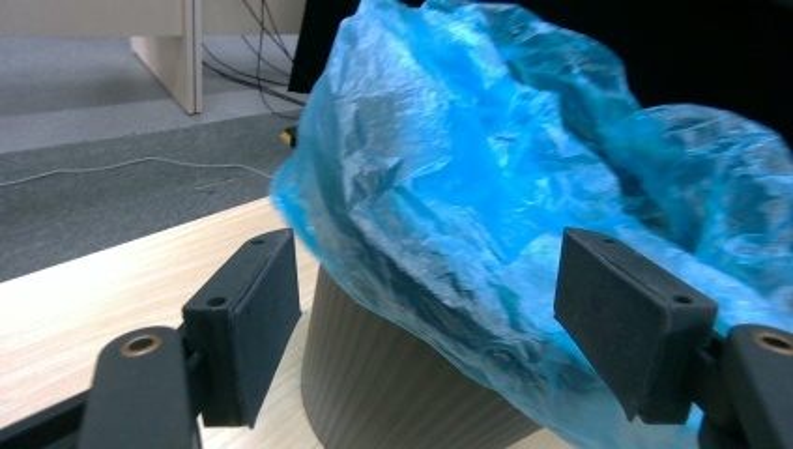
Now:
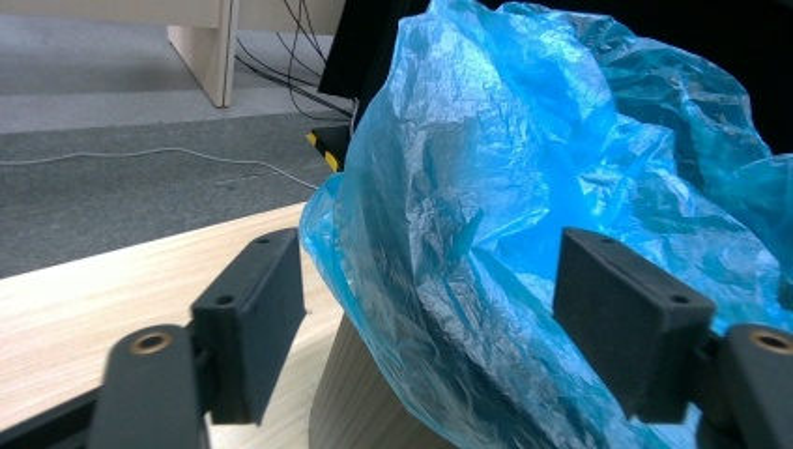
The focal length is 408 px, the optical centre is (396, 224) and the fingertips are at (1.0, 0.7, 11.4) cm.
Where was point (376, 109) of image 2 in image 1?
[319, 90]
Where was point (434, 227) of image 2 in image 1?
[363, 171]
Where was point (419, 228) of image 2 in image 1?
[350, 172]
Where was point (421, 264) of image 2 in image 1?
[353, 196]
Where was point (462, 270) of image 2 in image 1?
[391, 201]
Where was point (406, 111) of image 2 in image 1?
[341, 89]
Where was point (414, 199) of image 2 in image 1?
[347, 152]
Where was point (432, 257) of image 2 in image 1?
[361, 191]
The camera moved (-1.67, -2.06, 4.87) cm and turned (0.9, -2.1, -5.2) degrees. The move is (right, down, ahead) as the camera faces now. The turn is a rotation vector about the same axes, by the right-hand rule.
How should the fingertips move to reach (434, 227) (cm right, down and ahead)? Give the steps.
Same point in image 1: (363, 171)
Lens distortion: small
Without the rotation = (363, 171) rotated by (-0.9, 2.1, 5.2) degrees = (383, 176)
Parallax in x = 383 - 434 = -51 px
Pixels from centre = 383 - 396 = -13 px
Depth = (focal length · move right - pixels from centre · move ahead) / parallax = (408 · (-1.67) - (-13) · 4.87) / (-51) = (-681.36 - (-63.31)) / (-51) = -618.05 / (-51) = 12.1 cm
Right of the camera = (x - centre x) · depth / focal length = (434 - 396) · 12.1 / 408 = 1.1 cm
Down from the camera = (y - centre y) · depth / focal length = (227 - 224) · 12.1 / 408 = 0.1 cm
Offset = (right, down, depth) - fingertips = (1.1, 0.1, 12.1) - (1.0, 0.7, 11.4) = (0.1, -0.6, 0.7) cm
Is that point where the fingertips would close? maybe
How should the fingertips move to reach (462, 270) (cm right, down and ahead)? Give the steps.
Same point in image 1: (391, 201)
Lens distortion: small
Without the rotation = (391, 201) rotated by (-0.9, 2.1, 5.2) degrees = (408, 208)
Parallax in y = 208 - 270 = -62 px
Pixels from centre = 208 - 224 = -16 px
Depth = (focal length · move down - pixels from centre · move ahead) / parallax = (408 · (-2.06) - (-16) · 4.87) / (-62) = (-840.48 - (-77.92)) / (-62) = -762.56 / (-62) = 12.3 cm
Right of the camera = (x - centre x) · depth / focal length = (462 - 396) · 12.3 / 408 = 2.0 cm
Down from the camera = (y - centre y) · depth / focal length = (270 - 224) · 12.3 / 408 = 1.4 cm
Offset = (right, down, depth) - fingertips = (2.0, 1.4, 12.3) - (1.0, 0.7, 11.4) = (1.0, 0.7, 0.9) cm
Is that point where the fingertips would close? maybe
